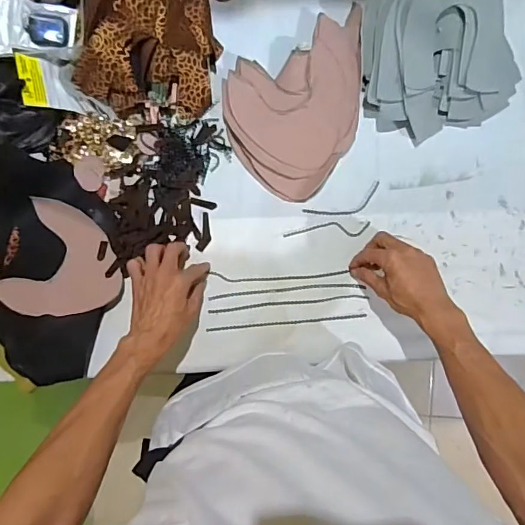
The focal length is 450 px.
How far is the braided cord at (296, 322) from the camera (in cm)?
66.5
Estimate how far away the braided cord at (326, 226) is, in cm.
67.4
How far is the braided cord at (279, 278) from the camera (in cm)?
67.6
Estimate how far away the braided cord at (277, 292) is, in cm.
67.0
